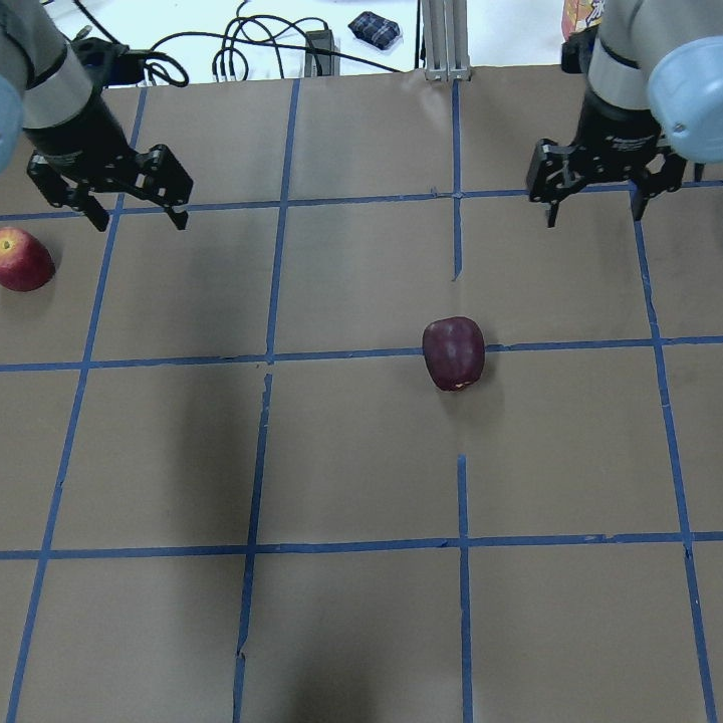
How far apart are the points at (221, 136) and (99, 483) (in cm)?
53.4
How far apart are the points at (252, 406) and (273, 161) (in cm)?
38.7
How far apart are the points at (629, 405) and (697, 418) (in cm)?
8.0
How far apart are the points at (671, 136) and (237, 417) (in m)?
0.617
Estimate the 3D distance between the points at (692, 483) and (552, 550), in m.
0.179
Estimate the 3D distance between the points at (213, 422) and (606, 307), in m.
0.514
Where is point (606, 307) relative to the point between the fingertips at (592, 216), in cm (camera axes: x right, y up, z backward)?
5.0, -8.5, -15.6
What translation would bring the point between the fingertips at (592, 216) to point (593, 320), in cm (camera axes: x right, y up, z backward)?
3.3, -10.2, -15.0
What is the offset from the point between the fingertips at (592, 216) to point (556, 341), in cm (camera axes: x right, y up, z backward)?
-1.6, -13.0, -13.8
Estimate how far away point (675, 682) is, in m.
0.716
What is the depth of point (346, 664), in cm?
74.1
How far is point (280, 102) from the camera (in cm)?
107.8
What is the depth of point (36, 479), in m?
0.843
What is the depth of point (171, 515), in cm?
81.5
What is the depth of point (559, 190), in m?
0.686
